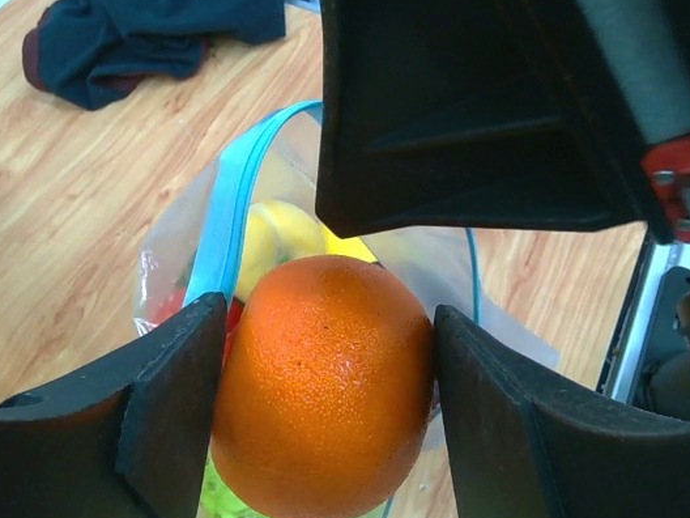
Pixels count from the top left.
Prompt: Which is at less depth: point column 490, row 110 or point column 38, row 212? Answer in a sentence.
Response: When point column 490, row 110 and point column 38, row 212 are compared by distance to the camera, the closer is point column 490, row 110.

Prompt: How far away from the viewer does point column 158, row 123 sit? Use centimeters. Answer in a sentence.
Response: Seen from the camera, point column 158, row 123 lies at a depth of 47.6 cm.

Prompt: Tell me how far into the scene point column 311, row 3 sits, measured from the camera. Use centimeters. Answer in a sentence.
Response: The distance between the lens and point column 311, row 3 is 57.0 cm.

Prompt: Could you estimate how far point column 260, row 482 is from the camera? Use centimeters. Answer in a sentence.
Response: As far as I can tell, point column 260, row 482 is 12.1 cm from the camera.

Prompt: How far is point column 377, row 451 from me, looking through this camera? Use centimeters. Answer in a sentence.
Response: The image puts point column 377, row 451 at a depth of 12.1 cm.

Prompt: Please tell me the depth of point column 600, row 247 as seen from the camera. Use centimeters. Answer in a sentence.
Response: From the viewpoint of this photo, point column 600, row 247 is 40.0 cm away.

